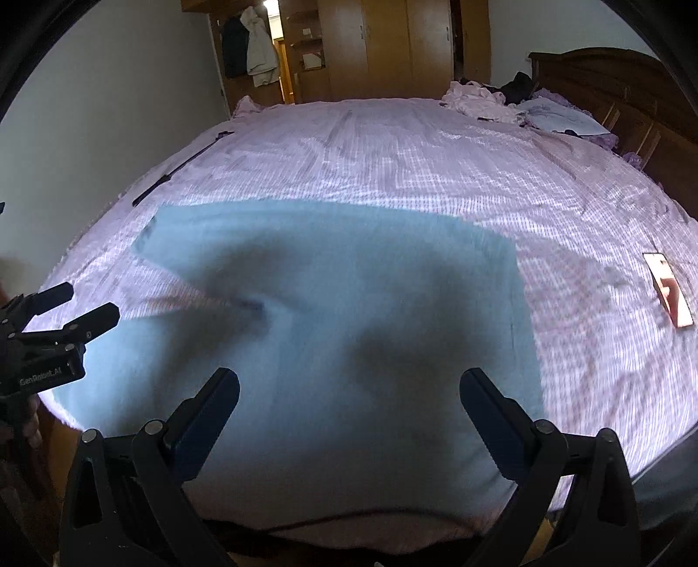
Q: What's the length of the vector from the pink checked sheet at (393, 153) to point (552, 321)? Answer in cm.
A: 44.9 cm
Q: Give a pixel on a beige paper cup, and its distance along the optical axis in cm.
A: No beige paper cup visible
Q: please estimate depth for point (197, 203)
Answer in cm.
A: 45.7 cm
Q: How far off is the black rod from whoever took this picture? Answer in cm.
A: 65.2 cm
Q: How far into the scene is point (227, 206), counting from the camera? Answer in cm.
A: 42.6 cm
